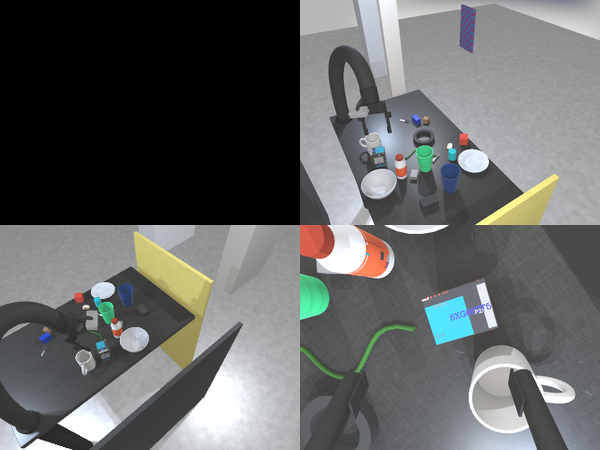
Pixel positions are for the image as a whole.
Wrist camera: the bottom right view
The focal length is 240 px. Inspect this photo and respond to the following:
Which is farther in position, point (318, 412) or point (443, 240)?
point (318, 412)

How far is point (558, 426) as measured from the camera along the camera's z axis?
299 millimetres

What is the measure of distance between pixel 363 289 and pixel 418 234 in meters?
0.10

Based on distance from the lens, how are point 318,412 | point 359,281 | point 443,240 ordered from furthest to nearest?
point 318,412, point 359,281, point 443,240

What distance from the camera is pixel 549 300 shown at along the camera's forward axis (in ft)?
0.90

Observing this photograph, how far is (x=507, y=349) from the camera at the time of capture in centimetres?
26.9

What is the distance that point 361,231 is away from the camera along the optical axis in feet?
0.75

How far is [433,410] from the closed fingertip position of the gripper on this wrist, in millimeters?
183

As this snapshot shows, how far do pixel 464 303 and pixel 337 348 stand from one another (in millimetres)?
214

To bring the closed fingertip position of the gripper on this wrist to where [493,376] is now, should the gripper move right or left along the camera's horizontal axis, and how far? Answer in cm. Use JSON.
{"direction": "right", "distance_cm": 6.2}

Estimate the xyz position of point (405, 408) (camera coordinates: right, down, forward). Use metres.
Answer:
(-0.062, 0.100, 0.331)

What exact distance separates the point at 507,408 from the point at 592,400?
11.0cm

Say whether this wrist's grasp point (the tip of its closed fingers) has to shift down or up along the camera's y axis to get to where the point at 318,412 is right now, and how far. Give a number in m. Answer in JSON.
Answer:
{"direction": "down", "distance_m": 0.082}

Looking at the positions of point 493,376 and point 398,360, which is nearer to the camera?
point 493,376

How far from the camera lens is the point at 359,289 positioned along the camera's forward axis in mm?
311

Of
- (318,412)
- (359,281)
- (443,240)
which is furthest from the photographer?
(318,412)

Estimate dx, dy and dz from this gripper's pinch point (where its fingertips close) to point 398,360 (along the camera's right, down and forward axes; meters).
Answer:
(-0.063, 0.004, 0.162)

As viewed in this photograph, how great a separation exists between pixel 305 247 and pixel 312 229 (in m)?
0.01

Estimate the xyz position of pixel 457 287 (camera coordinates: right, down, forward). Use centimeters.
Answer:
(0.7, -4.5, 21.2)

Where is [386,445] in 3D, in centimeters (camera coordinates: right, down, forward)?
(-9.3, 15.8, 34.6)

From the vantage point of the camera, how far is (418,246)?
289 millimetres

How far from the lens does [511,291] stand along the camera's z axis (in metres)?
0.28

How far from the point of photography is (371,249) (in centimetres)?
23.7

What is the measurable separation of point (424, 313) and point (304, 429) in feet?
0.79

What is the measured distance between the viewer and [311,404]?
32.7 cm

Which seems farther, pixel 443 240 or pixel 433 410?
pixel 433 410

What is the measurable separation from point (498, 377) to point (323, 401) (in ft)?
0.78
